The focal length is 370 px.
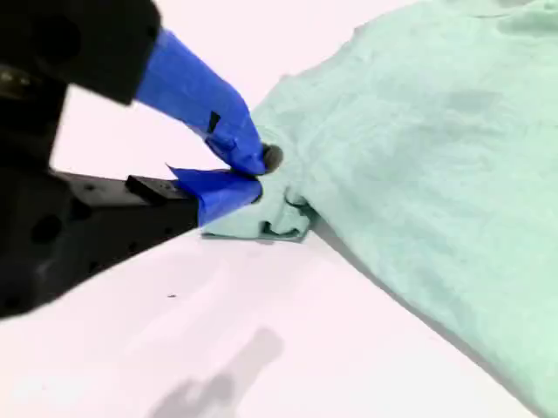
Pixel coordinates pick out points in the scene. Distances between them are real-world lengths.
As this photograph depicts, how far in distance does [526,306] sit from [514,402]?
0.128 ft

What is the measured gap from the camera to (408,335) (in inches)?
6.61

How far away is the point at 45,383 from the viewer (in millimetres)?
216

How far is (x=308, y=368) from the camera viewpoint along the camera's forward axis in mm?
174

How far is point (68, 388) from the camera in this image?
21.0 centimetres

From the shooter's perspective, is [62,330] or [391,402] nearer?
[391,402]

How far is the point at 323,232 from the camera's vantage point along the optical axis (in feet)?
0.712

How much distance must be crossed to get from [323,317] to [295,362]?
0.084ft

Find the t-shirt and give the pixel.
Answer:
(436, 157)

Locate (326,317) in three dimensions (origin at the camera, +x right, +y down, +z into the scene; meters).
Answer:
(0.014, 0.063, 0.185)

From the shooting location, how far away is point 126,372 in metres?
0.204

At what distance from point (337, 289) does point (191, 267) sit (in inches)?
3.74

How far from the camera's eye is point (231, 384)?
0.182 m

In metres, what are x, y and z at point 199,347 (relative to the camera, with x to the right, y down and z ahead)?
(-0.052, 0.084, 0.199)

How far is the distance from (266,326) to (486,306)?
0.103 meters

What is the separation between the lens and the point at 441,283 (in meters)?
0.171

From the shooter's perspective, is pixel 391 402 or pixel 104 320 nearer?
pixel 391 402

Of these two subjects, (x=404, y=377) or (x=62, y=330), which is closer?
(x=404, y=377)
